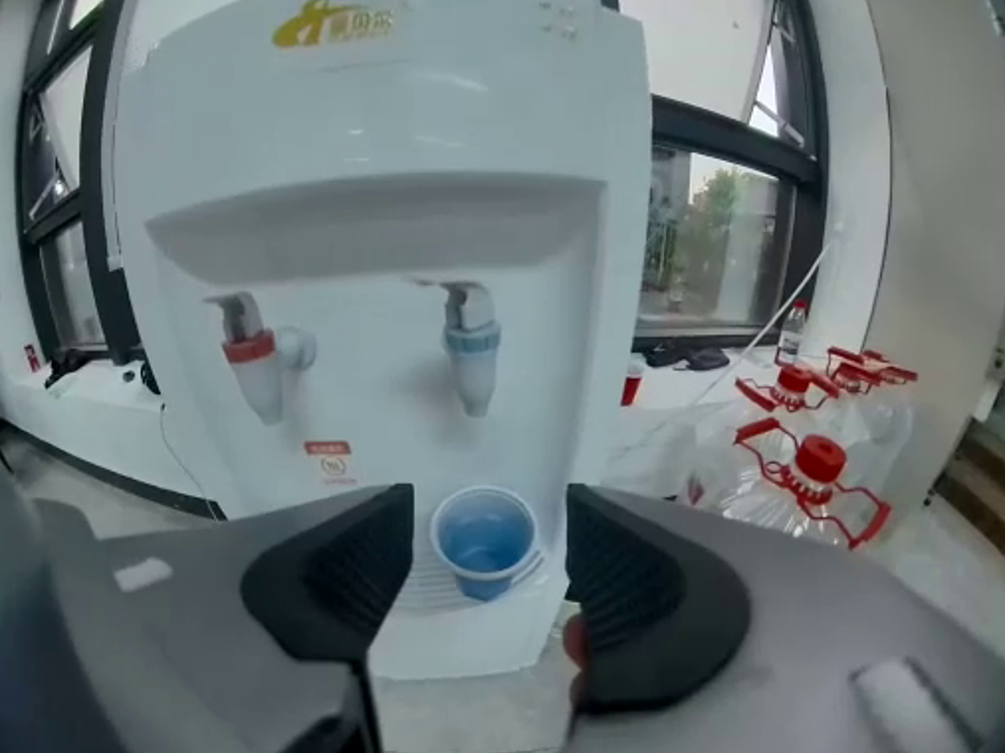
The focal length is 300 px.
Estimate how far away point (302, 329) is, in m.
0.156
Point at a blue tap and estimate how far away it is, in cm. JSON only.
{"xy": [470, 343], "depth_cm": 12.3}
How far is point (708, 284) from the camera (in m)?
1.060
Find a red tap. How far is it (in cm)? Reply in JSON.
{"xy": [250, 351], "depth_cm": 11.2}
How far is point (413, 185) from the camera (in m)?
0.119
